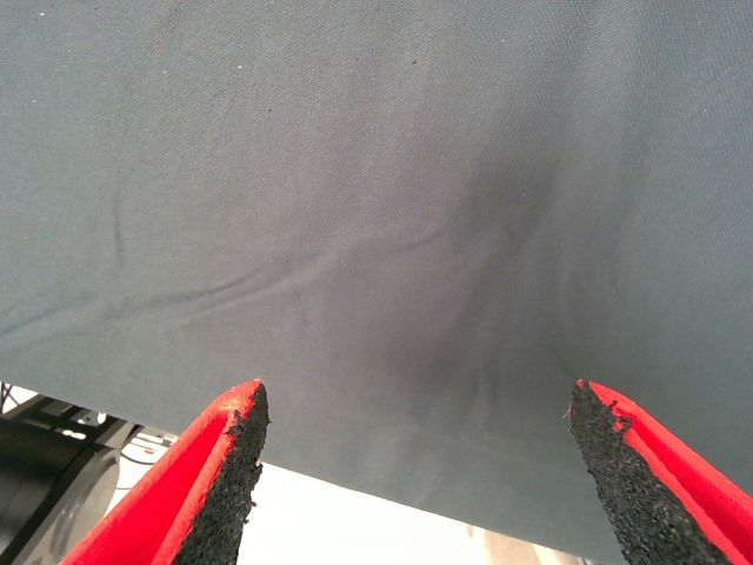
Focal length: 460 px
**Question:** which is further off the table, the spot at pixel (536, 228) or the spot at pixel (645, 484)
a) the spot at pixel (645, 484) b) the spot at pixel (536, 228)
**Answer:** a)

